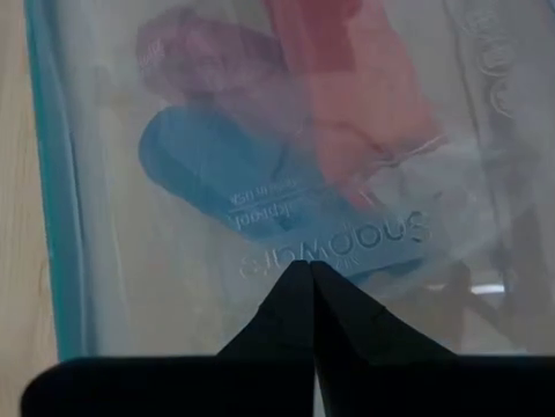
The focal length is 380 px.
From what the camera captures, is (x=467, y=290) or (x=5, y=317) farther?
(x=5, y=317)

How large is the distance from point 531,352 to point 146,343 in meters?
0.18

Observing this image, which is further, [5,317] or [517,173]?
[5,317]

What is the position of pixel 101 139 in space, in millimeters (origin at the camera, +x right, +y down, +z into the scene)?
(-107, -41, 226)

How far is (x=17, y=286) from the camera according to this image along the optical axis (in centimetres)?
21.2

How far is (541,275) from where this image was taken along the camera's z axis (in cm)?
15.8

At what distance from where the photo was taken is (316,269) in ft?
0.32

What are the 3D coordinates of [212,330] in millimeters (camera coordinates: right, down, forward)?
(-33, 61, 187)

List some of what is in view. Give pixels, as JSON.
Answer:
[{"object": "bandage", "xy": [209, 156]}]

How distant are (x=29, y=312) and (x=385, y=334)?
0.708 ft

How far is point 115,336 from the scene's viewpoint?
19.9cm

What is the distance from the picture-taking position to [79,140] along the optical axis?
0.23 m

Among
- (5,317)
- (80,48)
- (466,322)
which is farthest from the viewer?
(80,48)

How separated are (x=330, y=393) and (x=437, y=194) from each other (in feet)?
0.40

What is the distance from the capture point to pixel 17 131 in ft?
0.76

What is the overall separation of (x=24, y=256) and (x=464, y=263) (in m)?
0.23

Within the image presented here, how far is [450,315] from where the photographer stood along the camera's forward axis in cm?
16.2

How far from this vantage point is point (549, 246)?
0.521 ft
